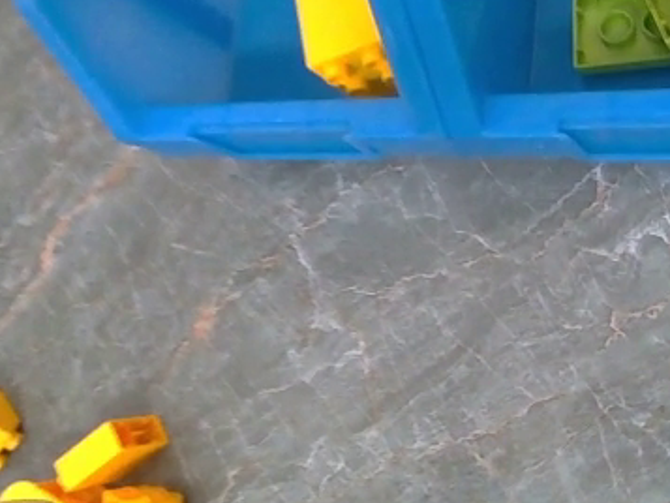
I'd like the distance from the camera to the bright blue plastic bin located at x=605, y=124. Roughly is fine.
9 in
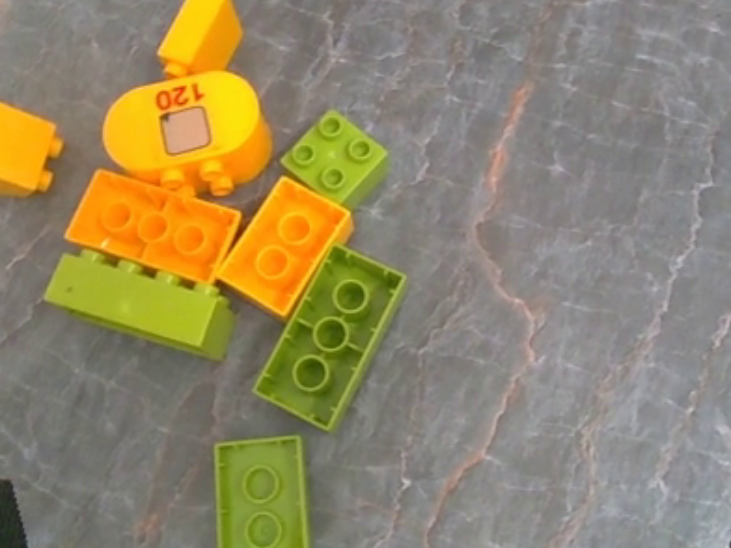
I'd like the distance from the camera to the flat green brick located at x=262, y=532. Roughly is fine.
10 in
